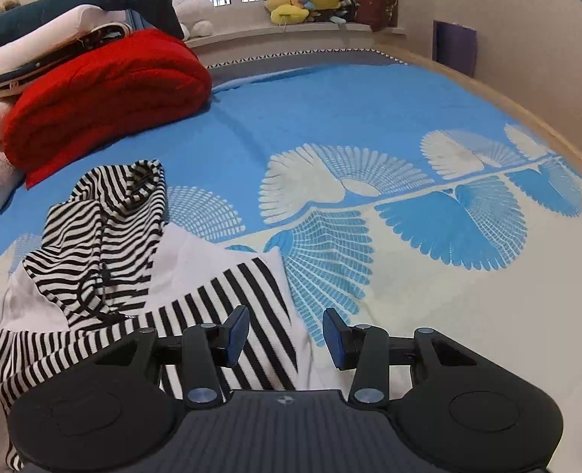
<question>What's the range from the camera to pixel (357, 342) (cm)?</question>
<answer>Estimated at 9.0 centimetres.</answer>
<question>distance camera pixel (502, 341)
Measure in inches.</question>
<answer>I'd estimate 8.6 inches.</answer>
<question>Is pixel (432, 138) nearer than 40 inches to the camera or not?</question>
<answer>Yes</answer>
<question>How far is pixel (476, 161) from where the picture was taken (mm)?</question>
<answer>It's about 437 millimetres away.</answer>
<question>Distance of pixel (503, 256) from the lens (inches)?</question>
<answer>Depth: 11.4 inches.</answer>
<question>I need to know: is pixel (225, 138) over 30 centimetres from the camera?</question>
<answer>Yes</answer>
